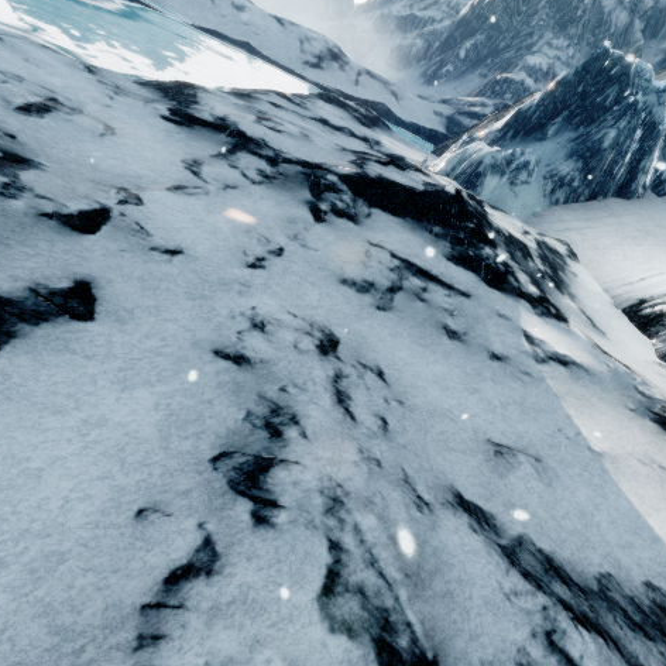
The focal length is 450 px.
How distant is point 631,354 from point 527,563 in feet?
27.9

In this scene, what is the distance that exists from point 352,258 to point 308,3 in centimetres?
9172

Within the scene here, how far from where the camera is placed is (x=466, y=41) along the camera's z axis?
2250 inches

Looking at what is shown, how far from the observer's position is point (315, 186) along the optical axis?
9.32m

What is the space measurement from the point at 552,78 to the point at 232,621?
61.4 m

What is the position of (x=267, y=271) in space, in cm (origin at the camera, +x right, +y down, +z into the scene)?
(-91, -85, 631)

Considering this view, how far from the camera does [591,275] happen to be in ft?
49.2

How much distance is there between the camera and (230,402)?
13.5ft

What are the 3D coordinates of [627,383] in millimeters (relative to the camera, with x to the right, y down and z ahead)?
(5222, 892, 7878)

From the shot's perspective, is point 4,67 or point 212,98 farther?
point 212,98

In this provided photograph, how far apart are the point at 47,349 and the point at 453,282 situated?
22.2 feet

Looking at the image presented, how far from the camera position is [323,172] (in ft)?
32.3

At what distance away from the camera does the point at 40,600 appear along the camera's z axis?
2.46 metres

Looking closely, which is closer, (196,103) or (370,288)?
(370,288)

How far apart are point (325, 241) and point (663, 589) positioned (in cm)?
633

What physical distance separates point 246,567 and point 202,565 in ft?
0.90

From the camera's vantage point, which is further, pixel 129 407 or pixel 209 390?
pixel 209 390

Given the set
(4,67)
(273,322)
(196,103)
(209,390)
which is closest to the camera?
(209,390)

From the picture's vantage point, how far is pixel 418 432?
4877 mm

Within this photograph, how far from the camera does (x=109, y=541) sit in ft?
9.29

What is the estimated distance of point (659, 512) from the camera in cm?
532

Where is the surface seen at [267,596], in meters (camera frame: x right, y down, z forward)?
(-0.41, 1.64, 2.80)

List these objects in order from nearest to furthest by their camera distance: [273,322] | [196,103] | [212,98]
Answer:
[273,322] → [196,103] → [212,98]
